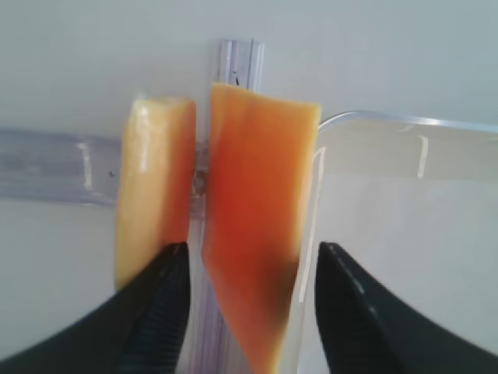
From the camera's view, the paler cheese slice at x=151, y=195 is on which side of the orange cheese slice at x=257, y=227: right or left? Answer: left
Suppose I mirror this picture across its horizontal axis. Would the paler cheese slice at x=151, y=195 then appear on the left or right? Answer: left
